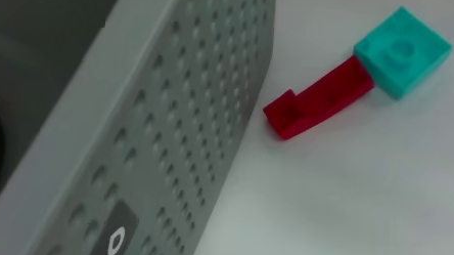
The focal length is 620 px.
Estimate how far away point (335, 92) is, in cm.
28.2
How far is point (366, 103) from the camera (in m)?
0.29
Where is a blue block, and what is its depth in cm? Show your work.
Pixel: (403, 49)
Edge pixels: (373, 77), (429, 28)
Apparent size = √((429 - 373)² + (77 - 28)²) = 74 px
Actual size ≈ 3.4 cm
Distance from the camera = focal length · actual size / apparent size = 620 · 3.4 / 74 = 28.5 cm
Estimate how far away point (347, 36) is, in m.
0.30
